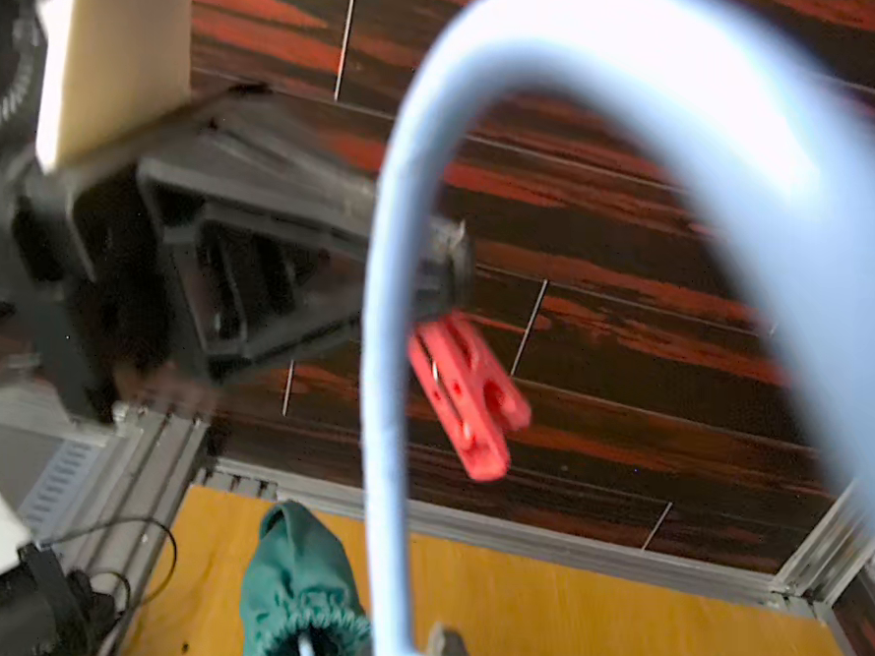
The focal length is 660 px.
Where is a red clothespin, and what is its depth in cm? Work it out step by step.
Pixel: (463, 365)
Opposite edges: (436, 414), (508, 375)
Size in the image = √((508 − 436)² + (414 − 375)²) = 82 px
Physical size ≈ 2.2 cm
Depth = focal length × physical size ÷ size in the image = 660 × 2.2 ÷ 82 = 17.7 cm
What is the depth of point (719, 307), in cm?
64.2
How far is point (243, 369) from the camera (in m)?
0.192
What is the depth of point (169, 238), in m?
0.173
